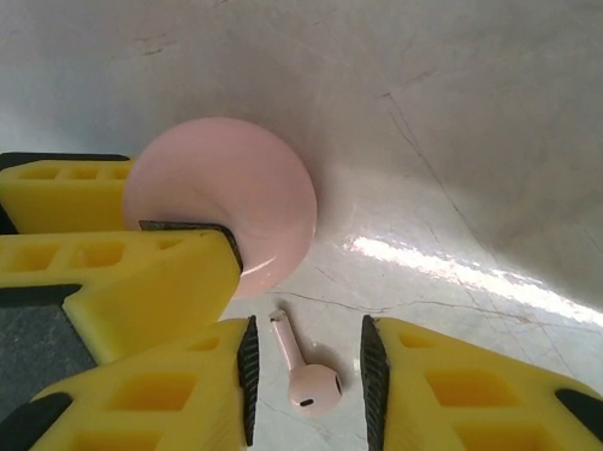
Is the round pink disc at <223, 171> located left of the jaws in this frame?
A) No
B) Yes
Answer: B) Yes
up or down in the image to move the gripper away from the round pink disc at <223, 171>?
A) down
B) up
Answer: A) down
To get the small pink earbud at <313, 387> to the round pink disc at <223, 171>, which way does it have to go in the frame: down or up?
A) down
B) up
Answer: B) up
